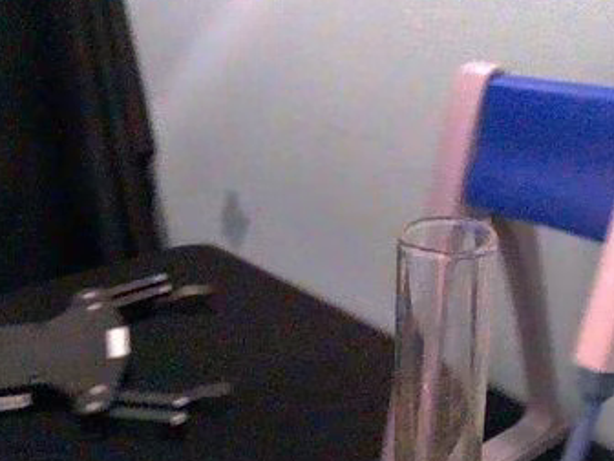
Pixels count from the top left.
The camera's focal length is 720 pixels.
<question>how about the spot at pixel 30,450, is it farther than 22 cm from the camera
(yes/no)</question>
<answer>yes</answer>
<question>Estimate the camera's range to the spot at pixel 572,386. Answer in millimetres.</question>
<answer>496 mm</answer>
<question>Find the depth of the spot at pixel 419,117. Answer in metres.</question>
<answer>0.577 m</answer>
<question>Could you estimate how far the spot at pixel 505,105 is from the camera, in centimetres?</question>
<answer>35.2 cm</answer>
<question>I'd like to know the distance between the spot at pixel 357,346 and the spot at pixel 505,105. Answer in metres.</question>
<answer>0.347 m</answer>
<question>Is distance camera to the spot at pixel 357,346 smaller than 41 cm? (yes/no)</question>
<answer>no</answer>
